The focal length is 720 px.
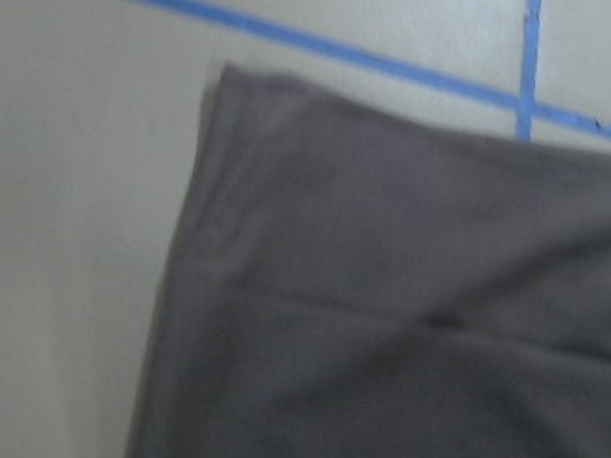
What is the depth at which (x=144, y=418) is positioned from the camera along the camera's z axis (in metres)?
0.33

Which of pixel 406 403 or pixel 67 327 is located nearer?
pixel 67 327

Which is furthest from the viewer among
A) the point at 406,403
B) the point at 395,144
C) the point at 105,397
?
the point at 395,144

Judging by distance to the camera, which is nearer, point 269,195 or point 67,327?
point 67,327

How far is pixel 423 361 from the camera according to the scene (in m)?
0.35

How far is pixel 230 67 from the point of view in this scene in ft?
1.20

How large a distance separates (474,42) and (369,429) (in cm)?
22.0

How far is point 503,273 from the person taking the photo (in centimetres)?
37.3

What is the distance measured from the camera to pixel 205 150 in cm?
35.5

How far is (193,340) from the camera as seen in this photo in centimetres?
33.6

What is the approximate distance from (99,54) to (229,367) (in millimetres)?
163

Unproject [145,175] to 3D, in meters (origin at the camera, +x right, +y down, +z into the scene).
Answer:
(-0.075, -0.026, 0.348)

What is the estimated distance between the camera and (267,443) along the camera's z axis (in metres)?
0.33

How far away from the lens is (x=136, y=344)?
332mm

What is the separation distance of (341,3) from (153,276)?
0.18 metres

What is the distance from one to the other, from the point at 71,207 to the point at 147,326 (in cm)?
6.4

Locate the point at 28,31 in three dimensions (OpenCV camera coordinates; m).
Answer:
(-0.131, -0.094, 0.353)

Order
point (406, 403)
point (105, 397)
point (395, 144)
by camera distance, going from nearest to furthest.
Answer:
point (105, 397), point (406, 403), point (395, 144)

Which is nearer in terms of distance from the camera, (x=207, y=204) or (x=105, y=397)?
(x=105, y=397)

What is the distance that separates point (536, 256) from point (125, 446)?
224mm

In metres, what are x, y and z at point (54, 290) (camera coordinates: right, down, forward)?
(-0.110, 0.027, 0.330)

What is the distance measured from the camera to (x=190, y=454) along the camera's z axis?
32.7 cm

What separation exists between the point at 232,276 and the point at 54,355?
0.08 meters
